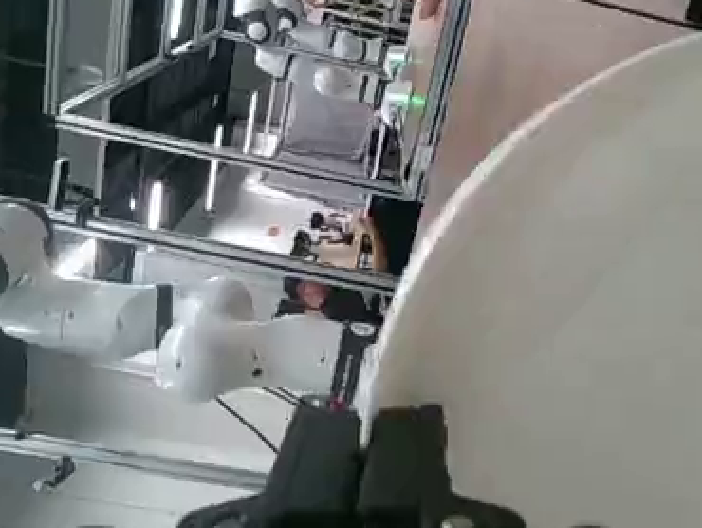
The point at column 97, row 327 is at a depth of 1.07 metres.
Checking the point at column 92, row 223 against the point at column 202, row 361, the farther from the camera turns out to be the point at column 92, row 223.
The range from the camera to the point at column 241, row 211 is 6.82 metres.
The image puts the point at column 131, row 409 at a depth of 5.46 metres.
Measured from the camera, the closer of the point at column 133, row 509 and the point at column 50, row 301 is the point at column 50, row 301.
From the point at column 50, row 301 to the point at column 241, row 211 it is 5.80 metres.
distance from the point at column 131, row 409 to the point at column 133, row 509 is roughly 0.68 metres
